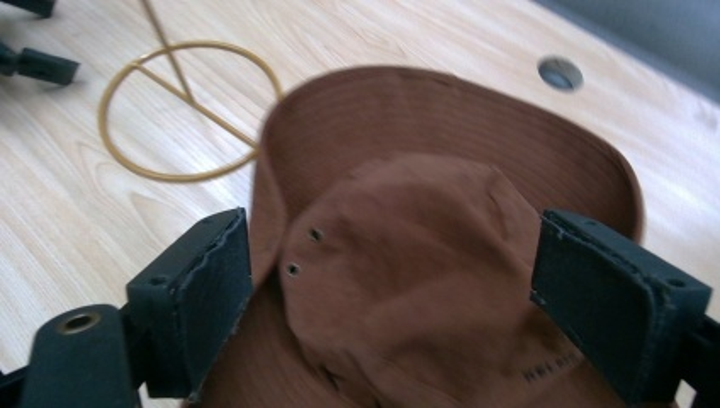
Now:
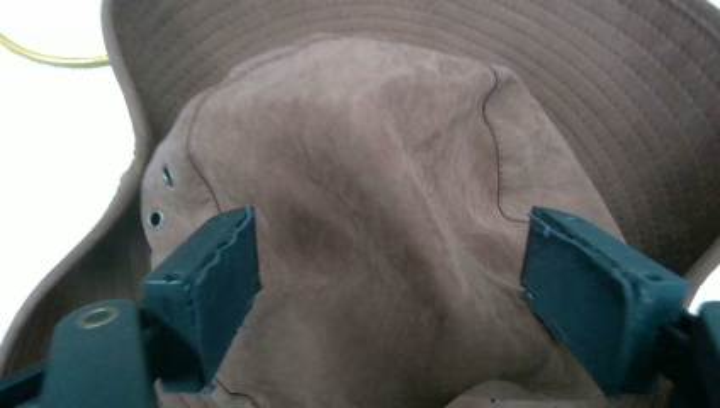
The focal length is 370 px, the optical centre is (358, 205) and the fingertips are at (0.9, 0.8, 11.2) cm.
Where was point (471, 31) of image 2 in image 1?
[457, 149]
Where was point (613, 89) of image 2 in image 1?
[550, 178]
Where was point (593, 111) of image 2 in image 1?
[541, 191]
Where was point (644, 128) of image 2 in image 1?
[573, 199]
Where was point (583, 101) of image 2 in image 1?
[534, 185]
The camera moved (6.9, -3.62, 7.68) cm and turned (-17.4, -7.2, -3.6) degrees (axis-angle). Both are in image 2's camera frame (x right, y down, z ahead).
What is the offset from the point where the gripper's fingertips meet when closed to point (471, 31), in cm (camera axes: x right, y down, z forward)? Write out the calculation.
In image 1: (457, 149)
Lens distortion: small
Without the rotation = (457, 149) rotated by (17.4, 7.2, 3.6) degrees = (530, 28)
Disparity in x = 530 - 471 = 59 px
Pixels from centre = 530 - 358 = 172 px
Depth = (focal length * move right - pixels from centre * move ahead) / disparity = (370 * 6.9 - 172 * 7.68) / 59 = (2553 - 1320.96) / 59 = 1232.04 / 59 = 20.9 cm
Right of the camera = (x - centre x) * depth / focal length = (471 - 358) * 20.9 / 370 = 6.4 cm
Down from the camera = (y - centre y) * depth / focal length = (31 - 205) * 20.9 / 370 = -9.8 cm
Offset = (right, down, depth) - fingertips = (6.4, -9.8, 20.9) - (0.9, 0.8, 11.2) = (5.5, -10.6, 9.7) cm
Between the fingers? no
